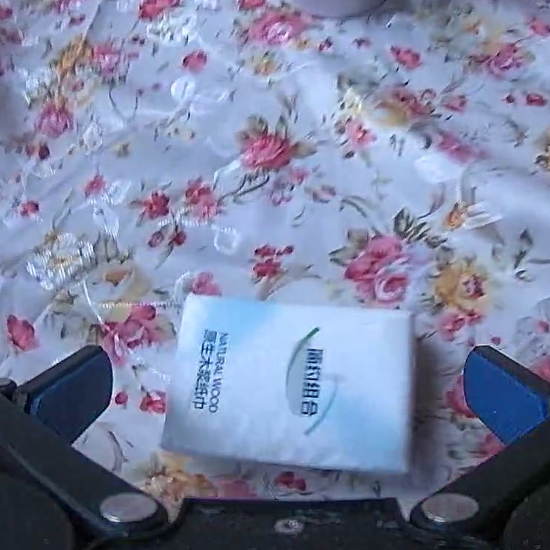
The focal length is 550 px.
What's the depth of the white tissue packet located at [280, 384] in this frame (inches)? 5.8 inches
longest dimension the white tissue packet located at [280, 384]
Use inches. 2.7 inches
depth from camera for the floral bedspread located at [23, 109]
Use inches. 9.9 inches
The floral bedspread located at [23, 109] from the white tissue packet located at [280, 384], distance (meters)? 0.196 meters
